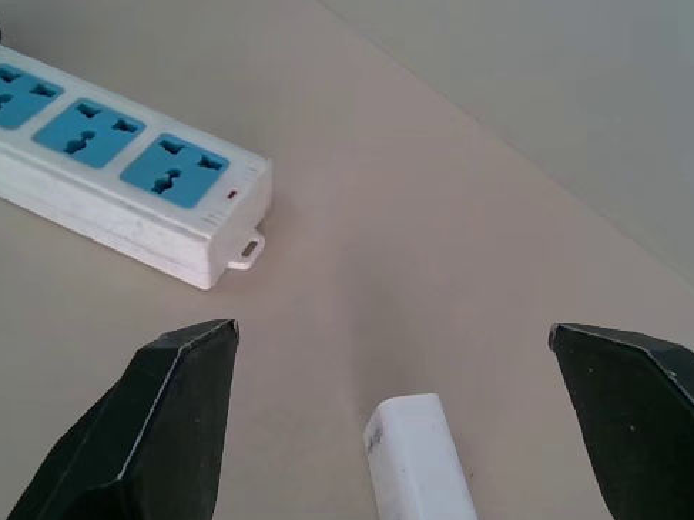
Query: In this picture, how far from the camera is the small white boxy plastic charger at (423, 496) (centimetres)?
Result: Approximately 17.2 centimeters
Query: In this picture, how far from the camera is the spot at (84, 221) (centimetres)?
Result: Approximately 23.1 centimeters
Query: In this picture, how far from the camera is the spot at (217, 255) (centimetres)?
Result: Approximately 22.7 centimeters
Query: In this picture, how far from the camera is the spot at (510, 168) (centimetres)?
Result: Approximately 32.7 centimeters
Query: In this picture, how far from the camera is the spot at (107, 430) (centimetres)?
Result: Approximately 6.2 centimeters
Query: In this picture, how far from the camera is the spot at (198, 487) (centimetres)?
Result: Approximately 7.5 centimeters
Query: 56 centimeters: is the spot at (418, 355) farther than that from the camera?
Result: No
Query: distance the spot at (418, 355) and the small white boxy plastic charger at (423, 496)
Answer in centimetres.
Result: Approximately 7.1 centimeters
